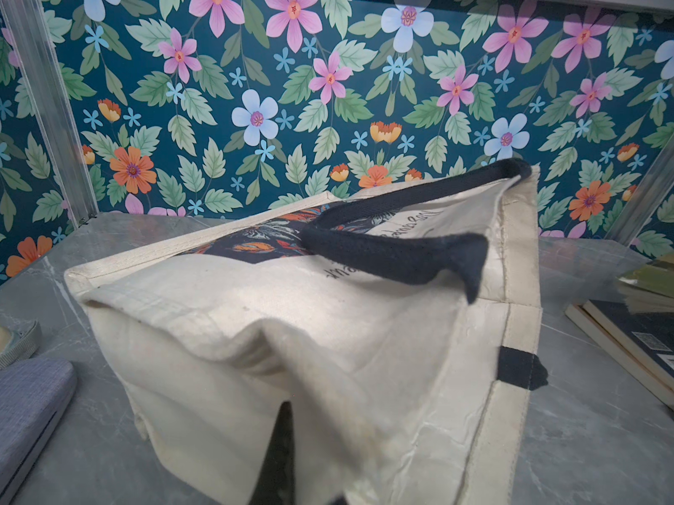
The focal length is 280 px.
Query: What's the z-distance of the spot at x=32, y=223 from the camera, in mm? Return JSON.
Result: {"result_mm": 418}
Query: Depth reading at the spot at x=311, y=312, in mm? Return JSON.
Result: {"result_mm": 116}
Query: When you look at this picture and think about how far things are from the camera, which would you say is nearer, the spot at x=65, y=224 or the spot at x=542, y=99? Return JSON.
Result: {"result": "spot at x=65, y=224"}
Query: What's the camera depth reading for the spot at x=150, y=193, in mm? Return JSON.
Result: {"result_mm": 539}
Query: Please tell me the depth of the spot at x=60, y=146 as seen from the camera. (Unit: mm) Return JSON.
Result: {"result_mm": 456}
